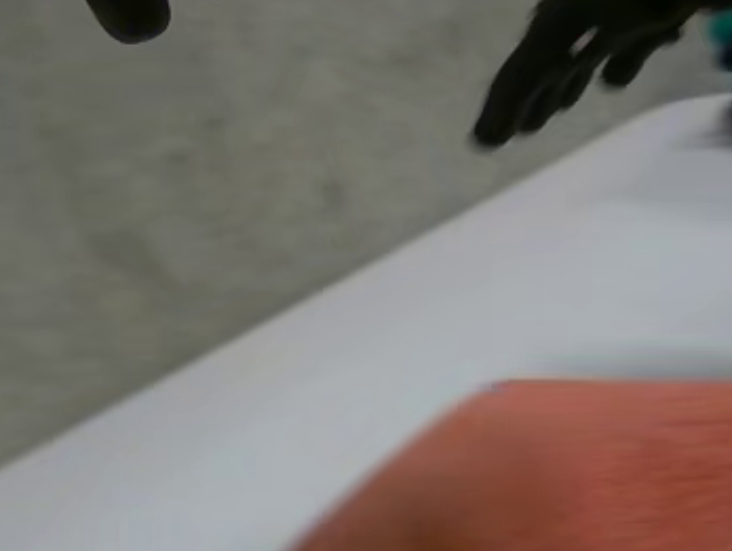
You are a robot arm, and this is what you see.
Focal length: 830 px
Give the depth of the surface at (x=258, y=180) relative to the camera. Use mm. The surface at (x=258, y=180) sits about 704 millimetres away.
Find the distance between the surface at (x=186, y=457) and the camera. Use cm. Somewhere near 50.1 centimetres.
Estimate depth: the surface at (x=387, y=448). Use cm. 40.6 centimetres from the camera.
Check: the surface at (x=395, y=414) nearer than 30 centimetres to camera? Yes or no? no
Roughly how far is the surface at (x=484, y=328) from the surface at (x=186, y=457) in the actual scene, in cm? It comes to 18.9 centimetres.
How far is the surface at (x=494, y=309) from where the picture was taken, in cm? Looks like 52.5 centimetres.
